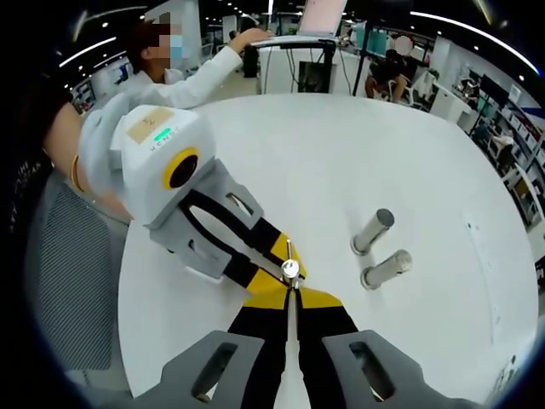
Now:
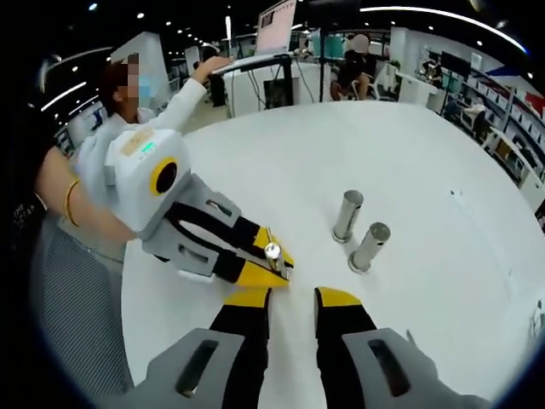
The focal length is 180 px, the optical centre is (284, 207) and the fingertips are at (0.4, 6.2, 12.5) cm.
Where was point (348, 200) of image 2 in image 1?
[379, 220]
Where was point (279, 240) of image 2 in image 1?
[297, 250]
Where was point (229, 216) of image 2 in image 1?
[250, 214]
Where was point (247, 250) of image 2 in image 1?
[262, 253]
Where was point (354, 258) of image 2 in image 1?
[368, 274]
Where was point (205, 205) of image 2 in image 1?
[225, 198]
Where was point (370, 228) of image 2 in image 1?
[394, 254]
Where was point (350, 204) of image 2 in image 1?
[380, 224]
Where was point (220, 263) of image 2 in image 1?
[232, 266]
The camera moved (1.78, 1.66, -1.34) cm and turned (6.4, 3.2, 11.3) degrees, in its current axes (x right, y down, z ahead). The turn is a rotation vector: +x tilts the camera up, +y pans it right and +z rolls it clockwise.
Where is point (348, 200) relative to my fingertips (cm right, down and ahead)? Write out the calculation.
Match in image 1: (379, 220)
Lens distortion: too large to triangulate
Estimated depth ≈ 15.6 cm
Right of the camera ≈ 5.8 cm
Down from the camera ≈ -0.6 cm
Offset = (right, down, depth) - fingertips = (5.8, -0.6, 15.6) - (0.4, 6.2, 12.5) = (5.4, -6.8, 3.1) cm
Between the fingers? no
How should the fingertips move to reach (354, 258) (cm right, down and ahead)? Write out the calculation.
Match in image 1: (368, 274)
Lens distortion: too large to triangulate
Estimated depth ≈ 17.3 cm
Right of the camera ≈ 7.4 cm
Down from the camera ≈ 5.4 cm
Offset = (right, down, depth) - fingertips = (7.4, 5.4, 17.3) - (0.4, 6.2, 12.5) = (7.0, -0.8, 4.8) cm
Between the fingers? no
